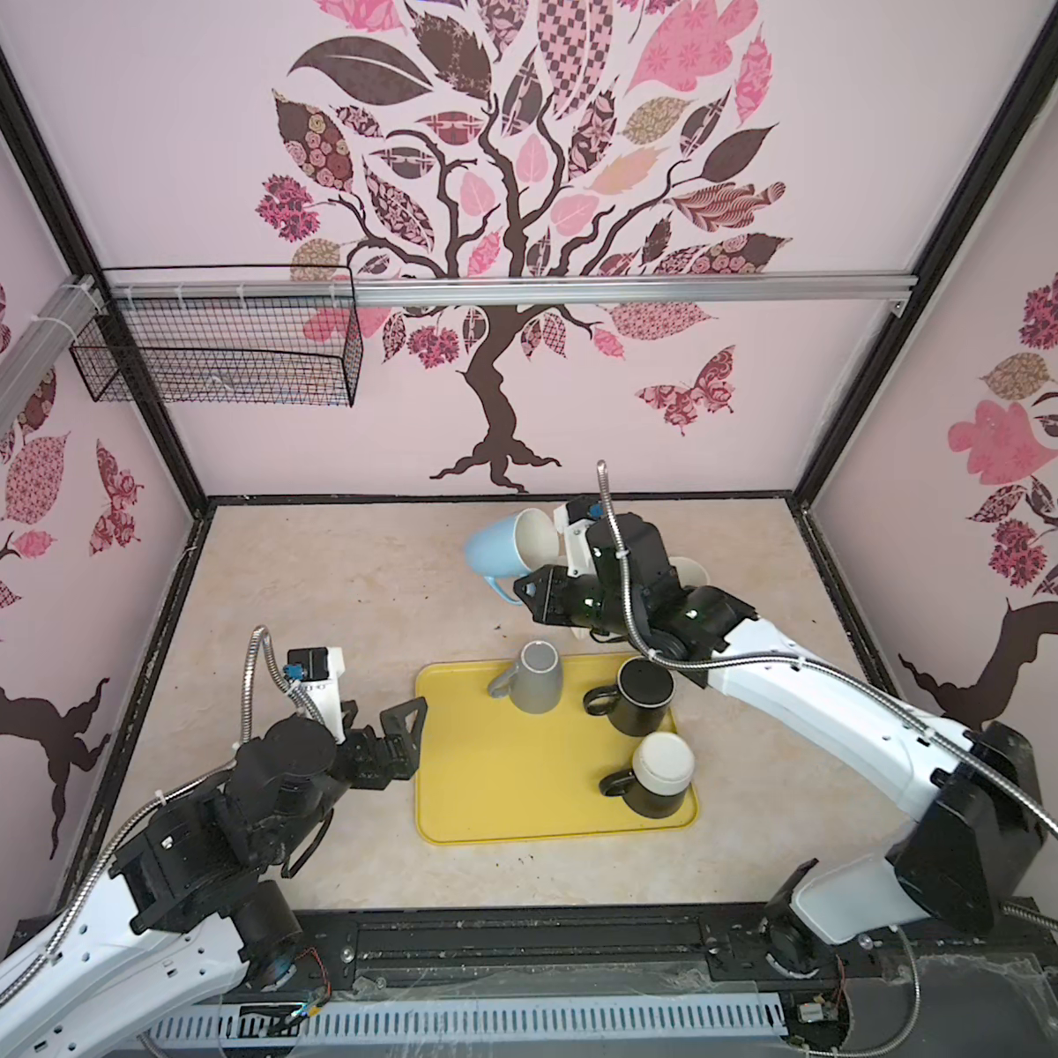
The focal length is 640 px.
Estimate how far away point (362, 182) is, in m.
0.85
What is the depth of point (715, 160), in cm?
83.1
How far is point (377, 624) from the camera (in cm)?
106.7
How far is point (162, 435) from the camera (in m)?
1.10
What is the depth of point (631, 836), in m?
0.84
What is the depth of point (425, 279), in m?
0.95
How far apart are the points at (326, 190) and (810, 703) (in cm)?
83.1
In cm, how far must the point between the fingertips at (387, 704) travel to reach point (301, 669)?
14.1
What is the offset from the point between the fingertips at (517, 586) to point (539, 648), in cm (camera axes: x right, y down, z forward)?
3.7, 9.2, 10.8
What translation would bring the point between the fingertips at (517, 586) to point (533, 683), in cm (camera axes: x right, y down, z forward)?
3.2, 14.6, 13.1
